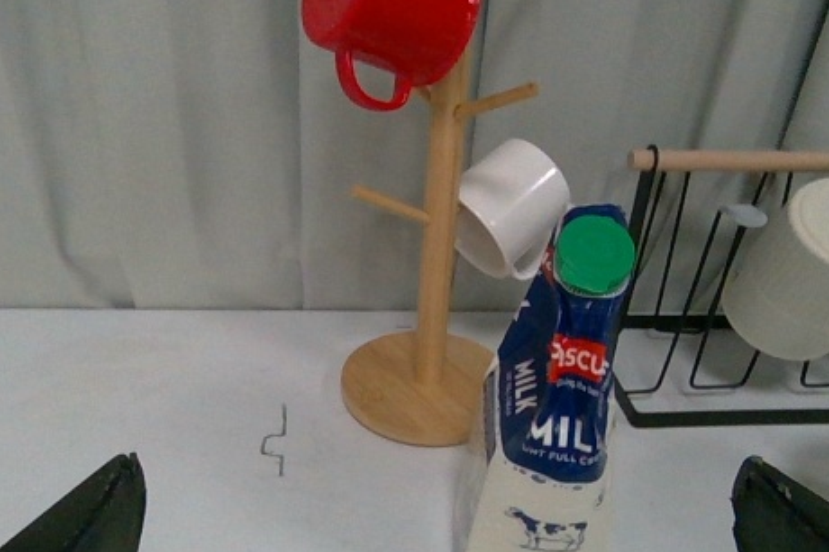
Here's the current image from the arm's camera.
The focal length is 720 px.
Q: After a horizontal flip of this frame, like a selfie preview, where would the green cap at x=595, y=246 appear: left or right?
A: Left.
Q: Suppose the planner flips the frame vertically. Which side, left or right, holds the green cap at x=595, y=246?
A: Right.
